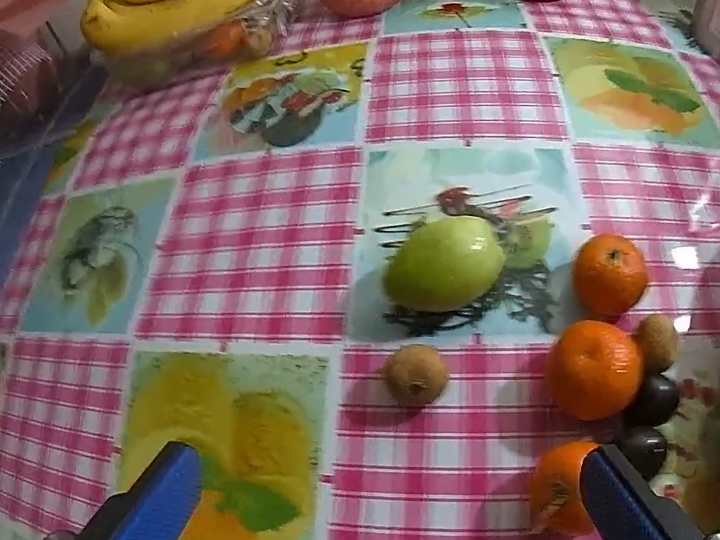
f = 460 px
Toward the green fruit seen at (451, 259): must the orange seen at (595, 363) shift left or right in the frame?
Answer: Left
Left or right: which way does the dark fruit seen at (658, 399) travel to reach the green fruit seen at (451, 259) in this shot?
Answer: Left
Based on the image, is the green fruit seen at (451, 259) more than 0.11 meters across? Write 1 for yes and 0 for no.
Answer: 0
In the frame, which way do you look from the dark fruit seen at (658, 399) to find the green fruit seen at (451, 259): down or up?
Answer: Up
